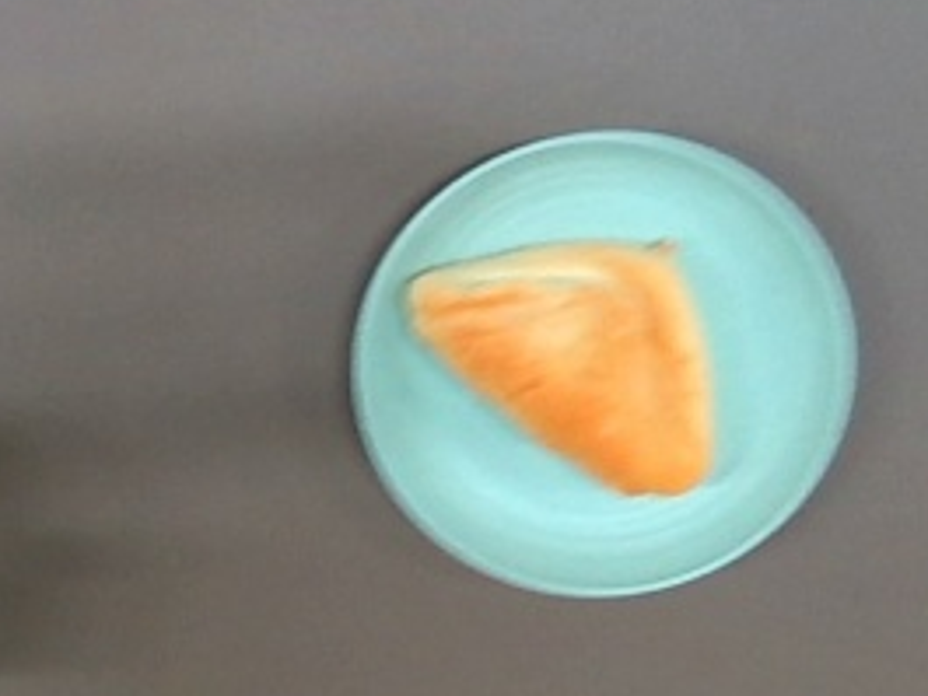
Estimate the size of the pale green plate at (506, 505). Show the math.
Actual size ≈ 20.5 cm
Opposite edges: (355, 365), (856, 365)
Size in pixels = 856 - 355 = 501 px
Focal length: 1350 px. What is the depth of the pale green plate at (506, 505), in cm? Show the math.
Distance = focal length · actual size / size in pixels = 1350 · 20.5 / 501 = 55.2 cm
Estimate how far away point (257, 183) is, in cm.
57.1
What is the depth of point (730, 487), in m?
0.573
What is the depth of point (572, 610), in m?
0.613
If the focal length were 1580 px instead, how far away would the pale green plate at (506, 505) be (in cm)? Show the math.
Distance = focal length · actual size / size in pixels = 1580 · 20.5 / 501 = 64.7 cm
